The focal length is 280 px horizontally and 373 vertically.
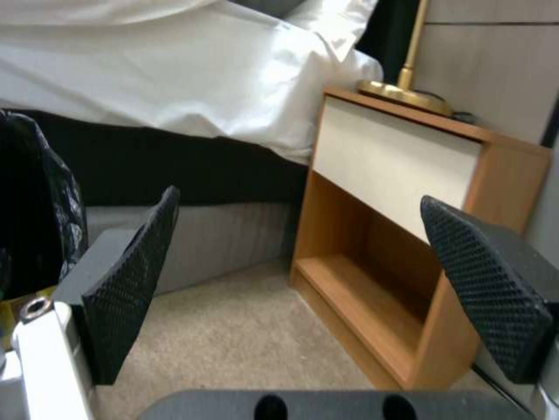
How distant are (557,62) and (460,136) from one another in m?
0.32

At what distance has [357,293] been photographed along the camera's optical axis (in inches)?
28.08

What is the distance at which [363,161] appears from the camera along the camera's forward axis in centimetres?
57.9

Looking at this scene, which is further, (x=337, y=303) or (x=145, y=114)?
(x=337, y=303)

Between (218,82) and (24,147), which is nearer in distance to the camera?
(24,147)

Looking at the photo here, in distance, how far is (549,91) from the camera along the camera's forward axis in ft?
1.82

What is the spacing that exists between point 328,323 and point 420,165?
35.0 centimetres

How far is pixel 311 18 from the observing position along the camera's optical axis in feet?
2.31

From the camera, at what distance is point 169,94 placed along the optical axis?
0.52 metres

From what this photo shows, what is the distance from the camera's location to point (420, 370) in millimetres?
488

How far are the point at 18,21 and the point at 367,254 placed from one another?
87.6 centimetres

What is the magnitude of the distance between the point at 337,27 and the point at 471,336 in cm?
62.5

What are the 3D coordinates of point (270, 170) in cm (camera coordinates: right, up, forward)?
(-2.3, 7.6, 70.6)

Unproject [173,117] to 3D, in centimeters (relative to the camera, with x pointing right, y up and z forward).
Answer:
(-20.0, 13.1, 52.8)

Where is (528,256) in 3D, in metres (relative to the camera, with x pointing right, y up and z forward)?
(0.073, -0.010, 0.082)

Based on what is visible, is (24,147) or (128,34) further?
(128,34)

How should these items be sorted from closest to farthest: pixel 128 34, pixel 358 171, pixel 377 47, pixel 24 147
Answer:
1. pixel 24 147
2. pixel 128 34
3. pixel 358 171
4. pixel 377 47

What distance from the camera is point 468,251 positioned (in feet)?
0.30

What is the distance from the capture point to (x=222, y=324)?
2.008 ft

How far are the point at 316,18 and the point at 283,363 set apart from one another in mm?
608

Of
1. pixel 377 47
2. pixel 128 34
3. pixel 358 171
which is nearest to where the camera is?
pixel 128 34

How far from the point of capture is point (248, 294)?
72.4 cm

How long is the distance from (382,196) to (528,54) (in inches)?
15.43
